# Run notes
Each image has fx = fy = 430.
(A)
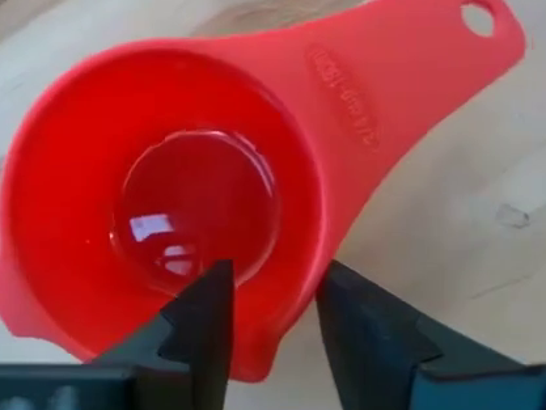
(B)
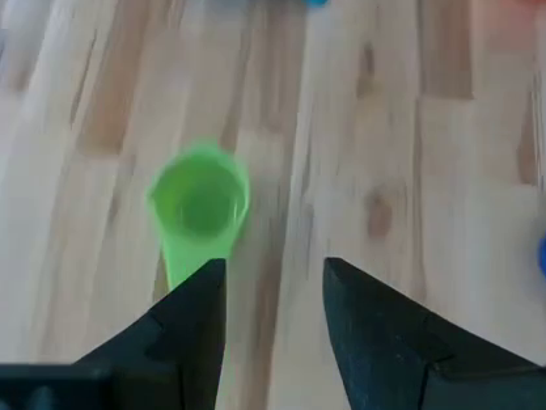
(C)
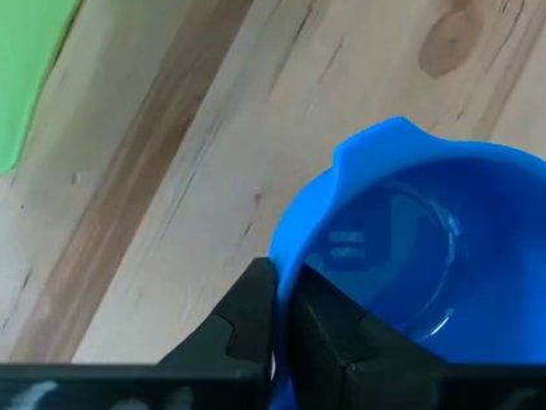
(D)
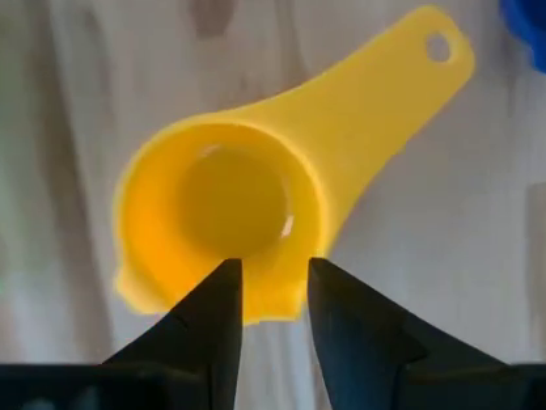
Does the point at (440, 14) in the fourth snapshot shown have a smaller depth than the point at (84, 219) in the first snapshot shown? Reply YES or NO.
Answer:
NO
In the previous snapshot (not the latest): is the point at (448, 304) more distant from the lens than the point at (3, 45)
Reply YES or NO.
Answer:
YES
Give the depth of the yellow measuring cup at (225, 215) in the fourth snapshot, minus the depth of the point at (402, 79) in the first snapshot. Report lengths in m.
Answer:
0.075
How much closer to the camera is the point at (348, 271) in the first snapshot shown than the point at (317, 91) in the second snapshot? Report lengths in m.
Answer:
0.240
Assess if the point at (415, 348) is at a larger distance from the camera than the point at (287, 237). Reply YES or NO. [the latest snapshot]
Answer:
NO
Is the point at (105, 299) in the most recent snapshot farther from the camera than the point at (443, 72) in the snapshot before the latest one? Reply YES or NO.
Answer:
YES
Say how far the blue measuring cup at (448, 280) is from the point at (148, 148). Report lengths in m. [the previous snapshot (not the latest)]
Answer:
0.100
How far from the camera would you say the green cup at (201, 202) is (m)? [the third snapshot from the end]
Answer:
0.309
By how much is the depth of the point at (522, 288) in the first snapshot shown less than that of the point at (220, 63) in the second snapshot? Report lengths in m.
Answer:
0.203
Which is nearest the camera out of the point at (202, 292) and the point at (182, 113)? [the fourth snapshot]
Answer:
point at (202, 292)
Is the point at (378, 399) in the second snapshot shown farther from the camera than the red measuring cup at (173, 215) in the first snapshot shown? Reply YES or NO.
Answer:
NO
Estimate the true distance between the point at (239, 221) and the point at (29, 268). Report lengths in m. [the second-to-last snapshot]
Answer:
0.069
